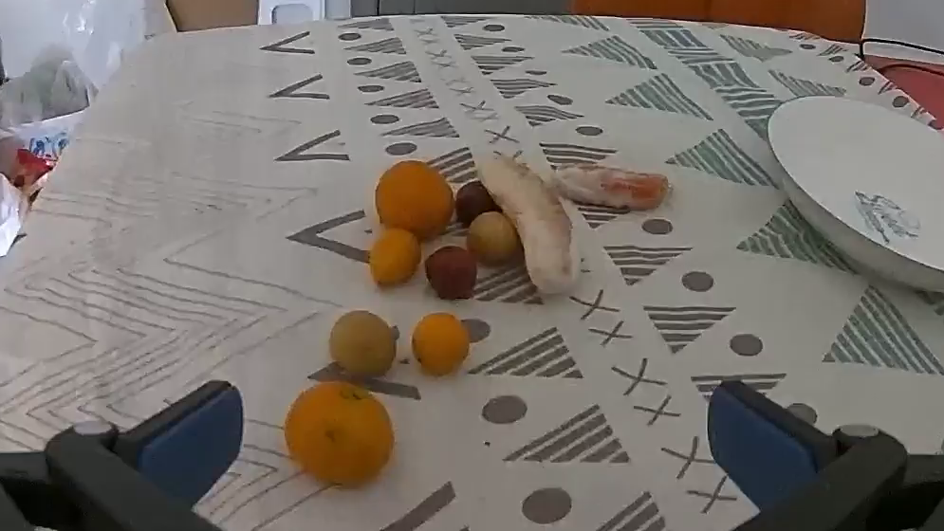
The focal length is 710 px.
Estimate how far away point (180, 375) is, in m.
0.274
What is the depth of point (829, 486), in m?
0.075
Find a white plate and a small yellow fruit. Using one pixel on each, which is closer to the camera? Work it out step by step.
White plate: pixel (889, 188), depth ≈ 44.1 cm
Small yellow fruit: pixel (361, 341), depth ≈ 28.0 cm
Compare the depths: 28.0 < 44.1
Closer: small yellow fruit
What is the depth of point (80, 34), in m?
1.419
